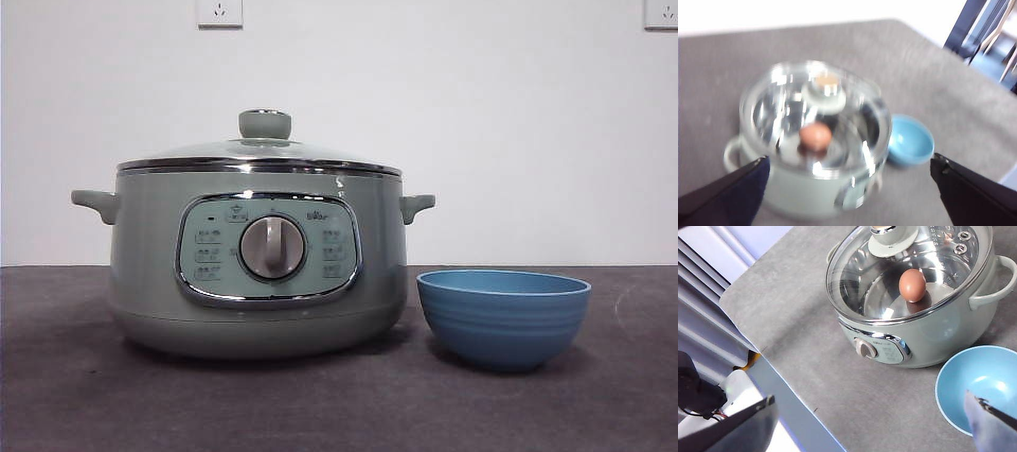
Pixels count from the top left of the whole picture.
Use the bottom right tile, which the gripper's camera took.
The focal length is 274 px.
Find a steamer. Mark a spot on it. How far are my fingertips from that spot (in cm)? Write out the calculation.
Where the fingertips would meet: at (873, 403), depth ~ 13.4 cm
Steamer: at (918, 335), depth ~ 34.5 cm
Forward = object depth - fingertip depth = 34.5 - 13.4 = 21.1 cm
Right of the fingertips ~ 5.6 cm
Down from the fingertips ~ -4.5 cm
Straight-line distance = sqrt(forward**2 + right**2 + down**2) = sqrt(21.1**2 + 5.6**2 + (-4.5)**2) = 22.3 cm
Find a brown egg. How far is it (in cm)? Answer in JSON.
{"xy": [912, 285], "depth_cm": 41.6}
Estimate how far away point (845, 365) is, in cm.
50.1
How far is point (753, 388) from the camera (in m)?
0.564
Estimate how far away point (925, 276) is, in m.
0.485
